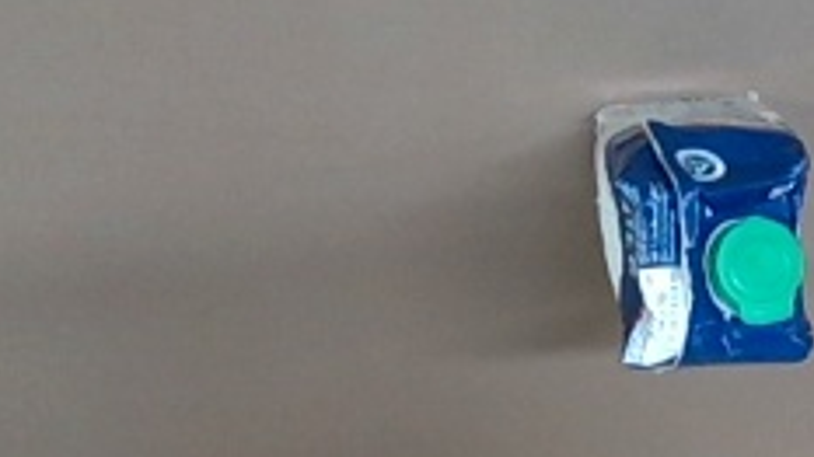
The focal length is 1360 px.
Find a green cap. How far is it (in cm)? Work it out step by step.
Location: (756, 263)
Edges: (756, 218), (756, 322)
Span in pixels = 322 − 218 = 104 px
True span ≈ 3.4 cm
Distance = focal length × true span ÷ span in pixels = 1360 × 3.4 ÷ 104 = 44.5 cm
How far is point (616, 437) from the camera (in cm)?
66.9
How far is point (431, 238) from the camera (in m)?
0.643
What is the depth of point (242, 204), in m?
0.641
